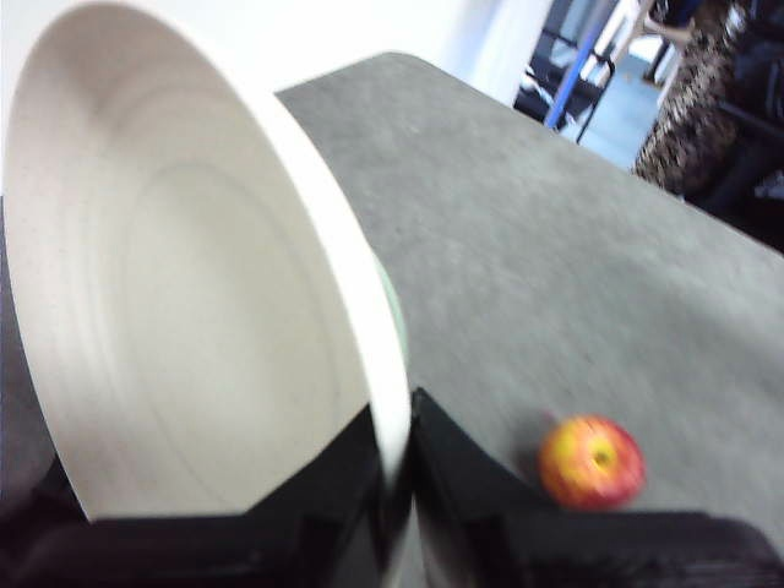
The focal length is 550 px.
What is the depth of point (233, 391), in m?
0.191
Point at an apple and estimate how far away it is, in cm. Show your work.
Pixel: (592, 462)
Edges: (539, 462), (643, 462)
Span in the image = 643 - 539 = 104 px
Real span ≈ 7.4 cm
Depth = focal length * real span / span in the image = 550 * 7.4 / 104 = 39.1 cm
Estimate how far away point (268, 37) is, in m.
0.707
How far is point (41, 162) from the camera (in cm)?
20.5
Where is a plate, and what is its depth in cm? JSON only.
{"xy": [208, 325], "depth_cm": 19.2}
